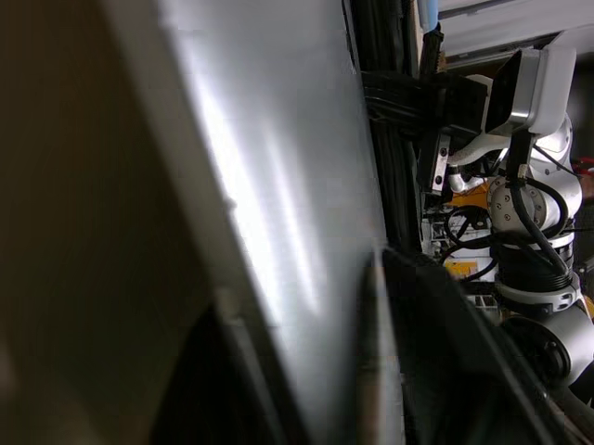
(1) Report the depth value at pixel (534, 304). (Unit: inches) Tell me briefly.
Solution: Looking through the camera, pixel (534, 304) is about 12.9 inches away.
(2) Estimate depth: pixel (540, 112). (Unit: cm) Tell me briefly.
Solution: The distance between the lens and pixel (540, 112) is 19.2 centimetres.
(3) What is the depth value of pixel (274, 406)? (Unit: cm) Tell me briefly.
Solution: The depth of pixel (274, 406) is 6.0 centimetres.
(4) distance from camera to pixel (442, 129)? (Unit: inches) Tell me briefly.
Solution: The camera sees pixel (442, 129) at a depth of 9.7 inches.
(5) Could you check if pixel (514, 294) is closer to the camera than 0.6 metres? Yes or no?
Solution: Yes.
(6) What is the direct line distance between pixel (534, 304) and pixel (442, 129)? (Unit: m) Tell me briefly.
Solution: Between pixel (534, 304) and pixel (442, 129), the distance is 0.197 metres.
